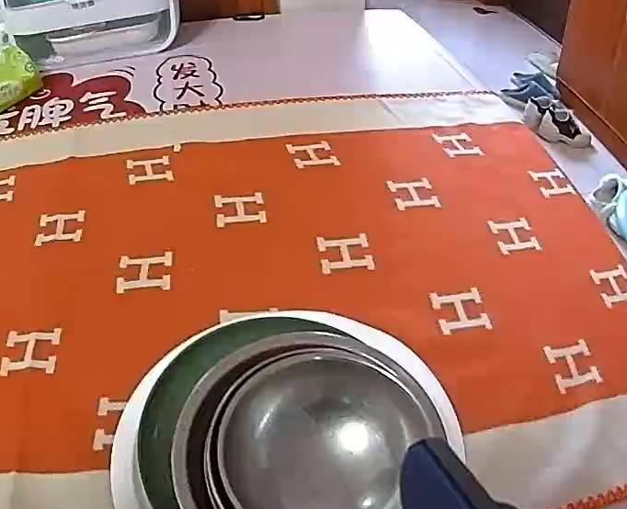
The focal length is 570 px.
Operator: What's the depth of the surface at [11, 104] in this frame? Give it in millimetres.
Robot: approximately 658 millimetres
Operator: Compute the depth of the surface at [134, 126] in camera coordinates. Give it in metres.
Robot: approximately 0.628 metres
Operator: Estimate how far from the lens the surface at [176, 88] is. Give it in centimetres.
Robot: approximately 69.7 centimetres
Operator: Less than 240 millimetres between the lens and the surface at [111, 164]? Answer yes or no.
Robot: no
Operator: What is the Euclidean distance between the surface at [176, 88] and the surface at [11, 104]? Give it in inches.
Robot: approximately 9.0 inches
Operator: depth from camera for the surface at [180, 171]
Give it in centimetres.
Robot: approximately 56.6 centimetres
